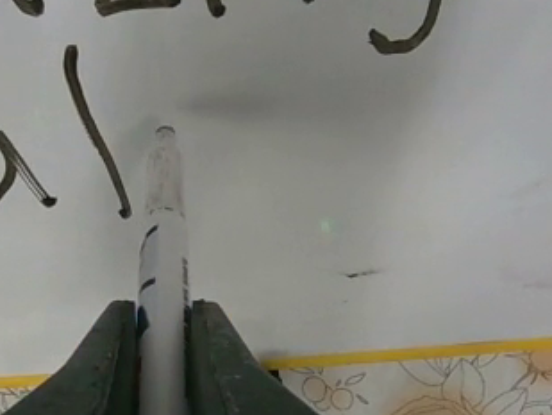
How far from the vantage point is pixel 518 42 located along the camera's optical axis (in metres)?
0.18

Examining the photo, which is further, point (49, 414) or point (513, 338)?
point (513, 338)

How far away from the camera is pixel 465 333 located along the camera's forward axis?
26.0 centimetres

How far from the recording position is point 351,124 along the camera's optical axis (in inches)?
7.65

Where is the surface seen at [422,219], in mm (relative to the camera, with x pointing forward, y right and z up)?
(220, 39, -3)

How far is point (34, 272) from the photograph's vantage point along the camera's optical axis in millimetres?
223

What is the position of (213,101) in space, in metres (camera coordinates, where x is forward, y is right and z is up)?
(0.186, -0.015, 0.025)

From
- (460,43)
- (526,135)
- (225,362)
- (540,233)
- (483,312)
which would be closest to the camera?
(225,362)

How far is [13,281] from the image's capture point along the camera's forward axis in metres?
0.23

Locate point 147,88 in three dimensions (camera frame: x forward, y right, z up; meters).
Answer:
(0.181, -0.031, 0.028)

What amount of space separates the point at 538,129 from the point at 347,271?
0.217ft

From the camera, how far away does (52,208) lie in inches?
8.11

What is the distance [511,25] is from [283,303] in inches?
4.18

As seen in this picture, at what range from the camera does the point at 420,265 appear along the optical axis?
9.21 inches

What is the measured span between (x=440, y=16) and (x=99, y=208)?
99mm

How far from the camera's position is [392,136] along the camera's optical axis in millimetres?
199

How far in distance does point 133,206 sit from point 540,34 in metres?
0.11

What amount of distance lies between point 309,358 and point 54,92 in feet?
0.44

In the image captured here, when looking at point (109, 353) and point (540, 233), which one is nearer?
point (109, 353)

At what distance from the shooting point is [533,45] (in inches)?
7.20

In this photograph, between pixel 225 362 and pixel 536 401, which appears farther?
pixel 536 401

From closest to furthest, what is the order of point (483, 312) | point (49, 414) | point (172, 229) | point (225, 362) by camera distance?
point (49, 414) < point (225, 362) < point (172, 229) < point (483, 312)

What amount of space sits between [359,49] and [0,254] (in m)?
0.12
